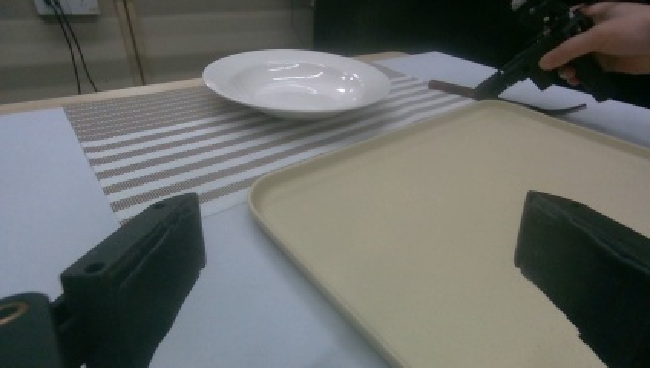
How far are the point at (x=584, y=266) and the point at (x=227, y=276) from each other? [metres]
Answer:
about 0.163 metres
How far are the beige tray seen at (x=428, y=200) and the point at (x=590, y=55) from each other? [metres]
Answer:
about 0.300 metres
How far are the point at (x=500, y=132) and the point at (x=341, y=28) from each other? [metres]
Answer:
about 1.237 metres
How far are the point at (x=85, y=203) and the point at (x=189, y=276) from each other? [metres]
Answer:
about 0.194 metres
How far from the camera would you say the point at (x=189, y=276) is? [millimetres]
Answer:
about 82 millimetres
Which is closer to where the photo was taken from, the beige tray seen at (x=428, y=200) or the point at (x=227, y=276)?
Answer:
the point at (x=227, y=276)
